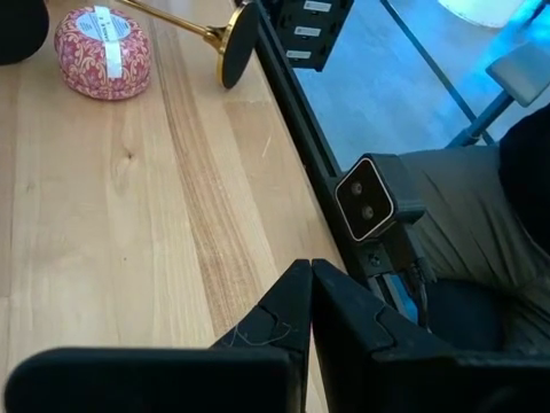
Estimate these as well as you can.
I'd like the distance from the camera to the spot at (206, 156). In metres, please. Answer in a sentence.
The spot at (206, 156) sits about 0.269 meters away.
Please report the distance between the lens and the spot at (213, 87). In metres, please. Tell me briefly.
Depth: 0.312 meters.
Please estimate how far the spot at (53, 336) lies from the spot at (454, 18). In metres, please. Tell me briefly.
Somewhere around 3.260 meters.
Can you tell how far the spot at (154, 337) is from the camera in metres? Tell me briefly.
Estimated at 0.192 meters.
